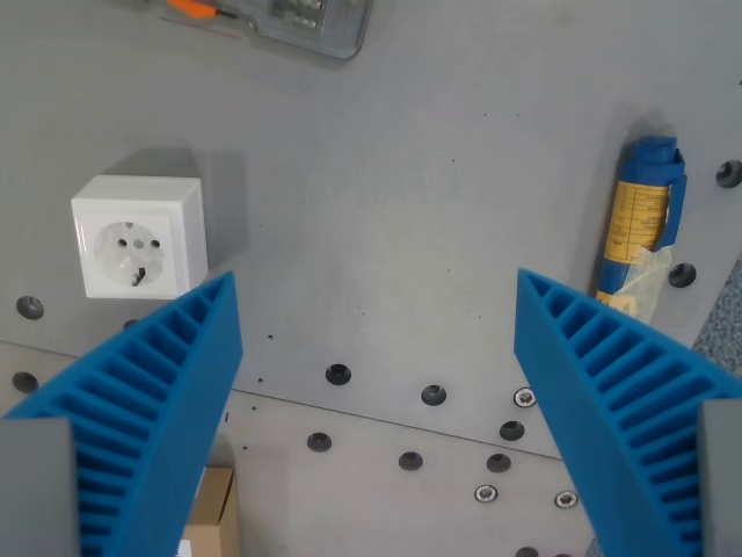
**If this photo were flipped left-to-right, on which side would the cardboard box at pixel (212, 530) appear, left or right?
Options: left | right**
right

**Which image half, left or right, should the arm drop a lid in so it shares a side with the white socket?
Options: right | left**
left

